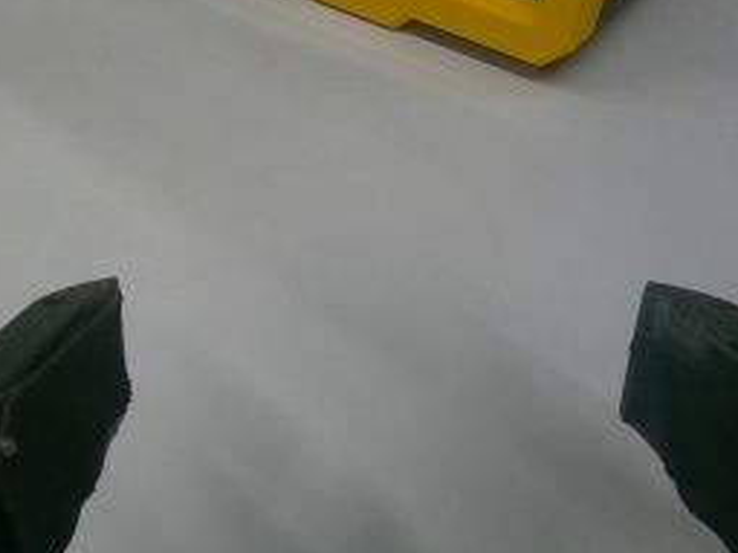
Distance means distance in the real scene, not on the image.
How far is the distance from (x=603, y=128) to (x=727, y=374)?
170 millimetres

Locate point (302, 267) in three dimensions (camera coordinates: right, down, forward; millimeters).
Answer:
(-21, -3, 190)

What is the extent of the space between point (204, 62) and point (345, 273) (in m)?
0.13

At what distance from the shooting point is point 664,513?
0.15 meters

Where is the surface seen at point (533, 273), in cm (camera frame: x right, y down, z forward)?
(4.8, -0.1, 19.0)

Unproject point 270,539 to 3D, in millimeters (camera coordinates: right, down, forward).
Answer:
(-22, 60, 141)

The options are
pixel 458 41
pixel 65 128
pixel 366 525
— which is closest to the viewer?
pixel 366 525

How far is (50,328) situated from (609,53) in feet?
0.82

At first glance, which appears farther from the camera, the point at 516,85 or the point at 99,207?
the point at 516,85

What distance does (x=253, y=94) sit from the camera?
0.24m

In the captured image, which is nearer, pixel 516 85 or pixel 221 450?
pixel 221 450

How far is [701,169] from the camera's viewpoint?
218 millimetres

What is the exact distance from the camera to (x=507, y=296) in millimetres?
184

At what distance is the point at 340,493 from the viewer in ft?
0.48

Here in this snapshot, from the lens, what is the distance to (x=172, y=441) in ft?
0.51

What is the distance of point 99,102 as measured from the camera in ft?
0.79

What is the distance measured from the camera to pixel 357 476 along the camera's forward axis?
150 millimetres

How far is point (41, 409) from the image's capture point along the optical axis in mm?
68

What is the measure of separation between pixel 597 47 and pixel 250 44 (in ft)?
0.47

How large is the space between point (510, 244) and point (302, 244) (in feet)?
0.21

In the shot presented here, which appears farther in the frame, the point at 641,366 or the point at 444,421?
the point at 444,421

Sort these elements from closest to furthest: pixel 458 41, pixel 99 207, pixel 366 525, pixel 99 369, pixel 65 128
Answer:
1. pixel 99 369
2. pixel 366 525
3. pixel 99 207
4. pixel 65 128
5. pixel 458 41
